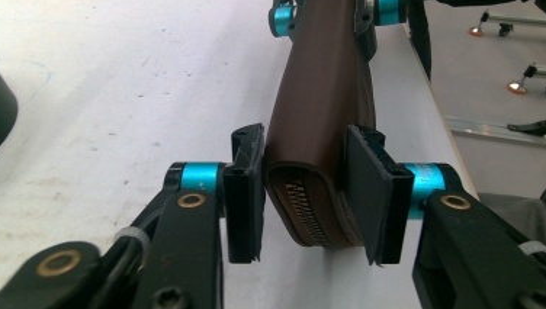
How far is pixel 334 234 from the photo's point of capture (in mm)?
119

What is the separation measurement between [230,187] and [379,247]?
1.55 inches

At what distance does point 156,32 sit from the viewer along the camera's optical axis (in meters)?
0.305

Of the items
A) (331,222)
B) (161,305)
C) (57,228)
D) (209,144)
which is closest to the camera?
(161,305)

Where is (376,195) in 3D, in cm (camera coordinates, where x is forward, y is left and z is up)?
(7.8, -2.6, -1.0)

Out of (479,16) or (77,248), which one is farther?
(479,16)

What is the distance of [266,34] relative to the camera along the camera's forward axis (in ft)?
1.010

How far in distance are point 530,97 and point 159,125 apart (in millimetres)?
1587

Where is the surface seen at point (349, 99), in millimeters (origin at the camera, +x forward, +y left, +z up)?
(114, -28, 20)

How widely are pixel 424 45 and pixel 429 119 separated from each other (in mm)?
136

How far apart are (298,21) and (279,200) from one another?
105mm

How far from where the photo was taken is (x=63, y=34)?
11.82 inches

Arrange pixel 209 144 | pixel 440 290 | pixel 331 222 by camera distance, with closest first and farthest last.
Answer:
pixel 440 290
pixel 331 222
pixel 209 144

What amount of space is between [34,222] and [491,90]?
1592 mm

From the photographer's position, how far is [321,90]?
108mm

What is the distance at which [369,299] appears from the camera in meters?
0.141

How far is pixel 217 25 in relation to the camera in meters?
0.318

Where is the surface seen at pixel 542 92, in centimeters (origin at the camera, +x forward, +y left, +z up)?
(131.6, -115.4, 26.8)

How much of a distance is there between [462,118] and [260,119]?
4.028 ft

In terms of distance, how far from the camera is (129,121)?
0.713ft

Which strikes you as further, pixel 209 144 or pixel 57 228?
pixel 209 144

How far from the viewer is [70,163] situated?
19.1 centimetres

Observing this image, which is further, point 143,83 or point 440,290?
point 143,83
